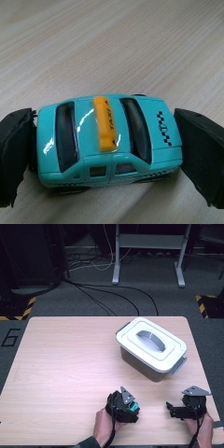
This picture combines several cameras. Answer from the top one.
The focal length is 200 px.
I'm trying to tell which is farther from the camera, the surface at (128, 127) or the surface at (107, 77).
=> the surface at (107, 77)
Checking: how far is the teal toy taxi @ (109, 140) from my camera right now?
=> 0.066 metres
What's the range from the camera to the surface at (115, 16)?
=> 0.146 metres
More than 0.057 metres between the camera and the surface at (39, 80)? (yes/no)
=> yes
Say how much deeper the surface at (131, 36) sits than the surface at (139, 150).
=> 0.066 metres
